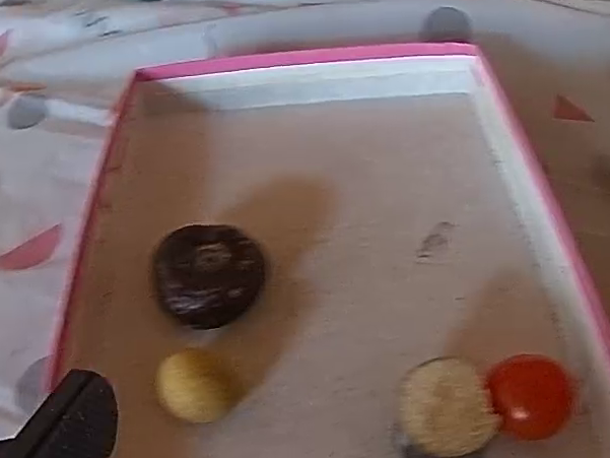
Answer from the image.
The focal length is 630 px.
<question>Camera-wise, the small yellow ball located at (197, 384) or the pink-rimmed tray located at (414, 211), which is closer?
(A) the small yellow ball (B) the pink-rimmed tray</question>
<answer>(A) the small yellow ball</answer>
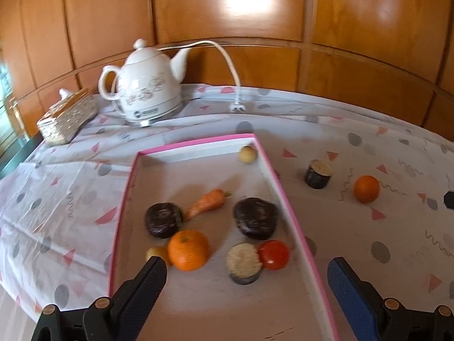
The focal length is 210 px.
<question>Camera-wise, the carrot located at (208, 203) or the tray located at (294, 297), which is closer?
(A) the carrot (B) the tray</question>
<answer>(B) the tray</answer>
